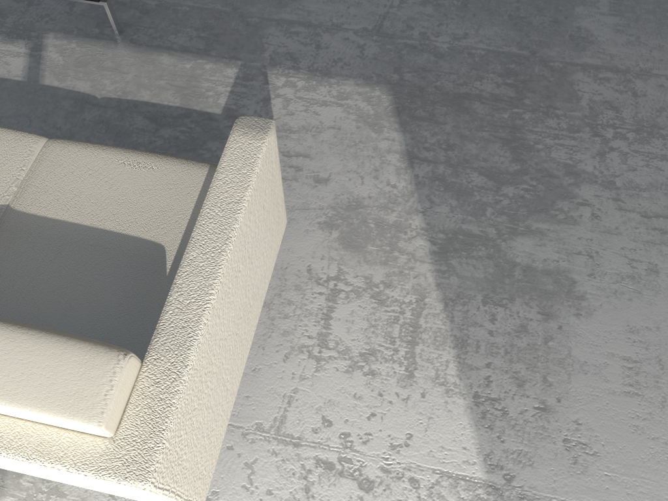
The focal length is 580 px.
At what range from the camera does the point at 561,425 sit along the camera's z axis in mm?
1554

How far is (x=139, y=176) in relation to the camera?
1.48 meters

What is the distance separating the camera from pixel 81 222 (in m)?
1.41

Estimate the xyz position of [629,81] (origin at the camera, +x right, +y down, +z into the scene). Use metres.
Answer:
(1.11, -0.64, 2.17)

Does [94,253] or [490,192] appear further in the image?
[490,192]

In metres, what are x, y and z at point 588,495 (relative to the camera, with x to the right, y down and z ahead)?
(0.65, 0.62, 1.47)

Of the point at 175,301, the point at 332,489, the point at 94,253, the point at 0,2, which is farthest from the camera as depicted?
the point at 0,2

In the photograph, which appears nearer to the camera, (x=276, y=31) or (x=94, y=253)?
(x=94, y=253)

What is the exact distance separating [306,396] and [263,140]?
72cm

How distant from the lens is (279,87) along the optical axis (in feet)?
7.05

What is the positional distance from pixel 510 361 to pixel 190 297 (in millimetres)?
975

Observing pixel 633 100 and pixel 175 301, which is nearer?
pixel 175 301

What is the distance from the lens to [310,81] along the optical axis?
2.16 meters

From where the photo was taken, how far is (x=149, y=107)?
82.6 inches

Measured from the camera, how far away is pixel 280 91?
2.14 meters

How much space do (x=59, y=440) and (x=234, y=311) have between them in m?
0.42

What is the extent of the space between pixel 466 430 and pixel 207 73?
1.56 meters

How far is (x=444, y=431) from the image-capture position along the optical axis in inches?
60.8

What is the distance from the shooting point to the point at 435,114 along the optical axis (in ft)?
6.85

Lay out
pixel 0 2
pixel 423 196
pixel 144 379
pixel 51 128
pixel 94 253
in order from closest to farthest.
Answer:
pixel 144 379 → pixel 94 253 → pixel 423 196 → pixel 51 128 → pixel 0 2

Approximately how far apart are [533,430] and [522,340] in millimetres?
255

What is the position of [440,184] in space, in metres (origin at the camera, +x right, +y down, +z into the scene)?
(0.36, -0.22, 1.94)

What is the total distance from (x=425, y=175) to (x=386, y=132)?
0.23 metres
